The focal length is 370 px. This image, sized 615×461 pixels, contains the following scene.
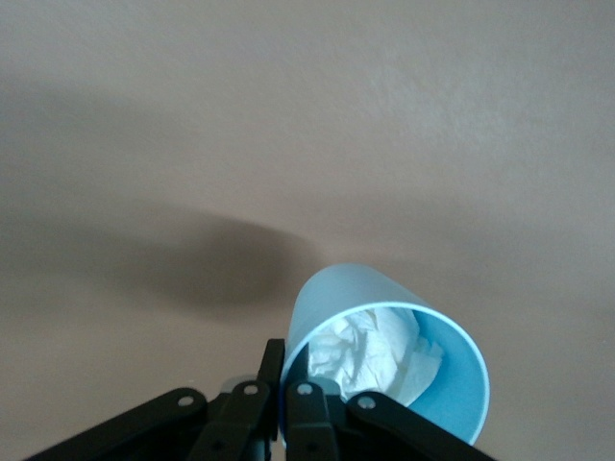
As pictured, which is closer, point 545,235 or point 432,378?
point 432,378

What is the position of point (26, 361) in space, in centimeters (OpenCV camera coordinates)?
(-19.5, 8.7, 25.4)

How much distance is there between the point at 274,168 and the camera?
0.770 ft

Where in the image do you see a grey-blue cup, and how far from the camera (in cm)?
(383, 355), 17.9 cm

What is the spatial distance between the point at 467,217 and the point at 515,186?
0.040 m

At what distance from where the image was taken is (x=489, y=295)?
0.945 ft

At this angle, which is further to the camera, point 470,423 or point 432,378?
point 432,378

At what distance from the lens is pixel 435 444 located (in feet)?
0.304

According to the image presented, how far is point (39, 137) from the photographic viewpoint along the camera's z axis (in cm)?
21.1

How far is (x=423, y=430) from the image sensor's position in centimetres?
9.8

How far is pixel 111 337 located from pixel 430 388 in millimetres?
212

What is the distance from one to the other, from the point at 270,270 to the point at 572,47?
9.53 inches

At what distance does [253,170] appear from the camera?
0.233 metres

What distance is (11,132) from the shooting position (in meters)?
0.208

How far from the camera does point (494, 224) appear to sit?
0.880ft

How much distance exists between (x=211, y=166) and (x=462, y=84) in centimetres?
16.5

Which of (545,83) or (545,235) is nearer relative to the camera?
(545,83)

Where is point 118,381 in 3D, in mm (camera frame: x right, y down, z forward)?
(-140, 107, 269)
